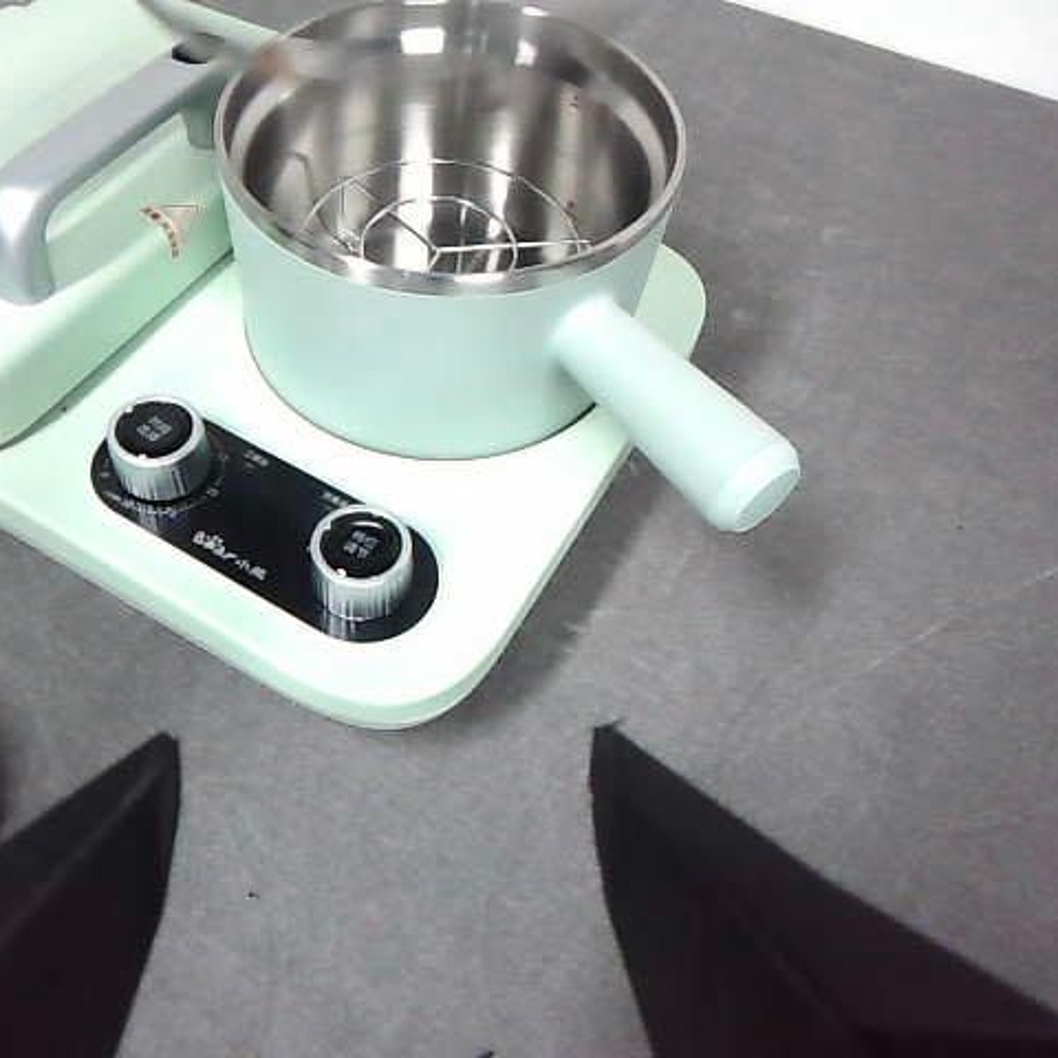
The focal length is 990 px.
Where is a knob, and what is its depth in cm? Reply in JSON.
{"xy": [362, 552], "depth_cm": 31.7}
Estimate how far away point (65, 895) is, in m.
0.09
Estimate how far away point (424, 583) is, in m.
0.33
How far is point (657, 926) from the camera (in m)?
0.10
